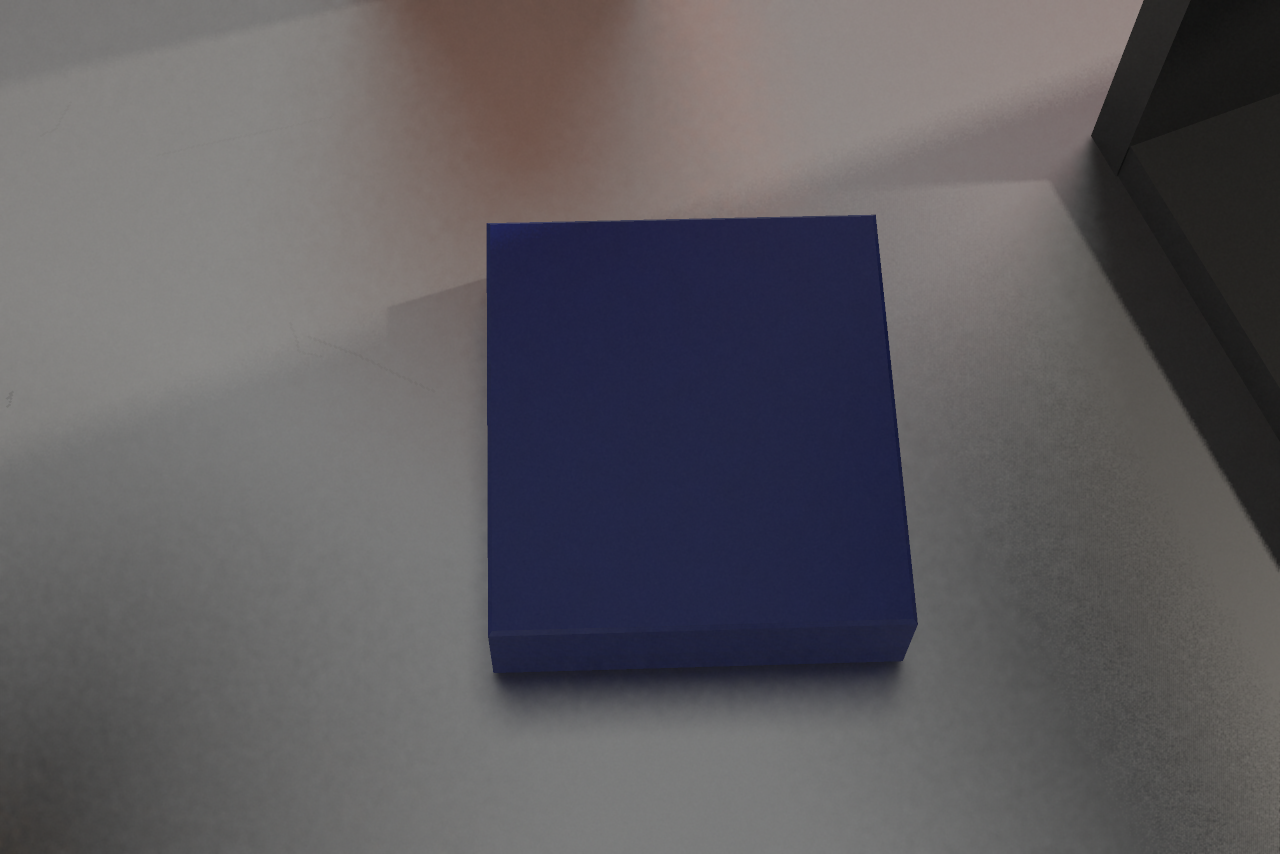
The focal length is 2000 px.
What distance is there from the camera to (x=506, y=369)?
1.271 ft

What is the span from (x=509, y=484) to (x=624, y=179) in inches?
3.46

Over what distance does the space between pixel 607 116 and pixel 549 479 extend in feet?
0.330

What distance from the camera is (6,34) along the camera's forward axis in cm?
44.7

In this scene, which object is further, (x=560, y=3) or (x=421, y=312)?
(x=560, y=3)

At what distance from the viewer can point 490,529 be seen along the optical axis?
1.223 feet

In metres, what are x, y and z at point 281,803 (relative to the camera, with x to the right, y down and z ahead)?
(-0.067, 0.070, 0.372)

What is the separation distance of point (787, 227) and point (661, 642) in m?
0.090

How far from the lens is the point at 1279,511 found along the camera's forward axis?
0.401 m

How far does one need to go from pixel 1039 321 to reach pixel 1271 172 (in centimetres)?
5.9

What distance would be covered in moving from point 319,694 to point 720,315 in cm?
10.7

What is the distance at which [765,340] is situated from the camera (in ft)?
1.283

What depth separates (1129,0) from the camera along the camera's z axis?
1.497ft

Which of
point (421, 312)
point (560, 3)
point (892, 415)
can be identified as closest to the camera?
point (892, 415)

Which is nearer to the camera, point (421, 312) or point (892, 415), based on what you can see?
point (892, 415)

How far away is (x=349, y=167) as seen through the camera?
43.3 cm

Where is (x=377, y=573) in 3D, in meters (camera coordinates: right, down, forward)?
(-0.051, 0.029, 0.392)

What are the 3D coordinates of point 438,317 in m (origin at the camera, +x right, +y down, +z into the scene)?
(-0.042, -0.023, 0.417)

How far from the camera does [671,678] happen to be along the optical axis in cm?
38.4

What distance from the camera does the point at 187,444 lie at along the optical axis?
40.3 centimetres

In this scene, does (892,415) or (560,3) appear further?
(560,3)

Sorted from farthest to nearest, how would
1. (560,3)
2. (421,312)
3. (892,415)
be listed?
(560,3)
(421,312)
(892,415)

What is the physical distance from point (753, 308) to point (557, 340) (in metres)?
0.039
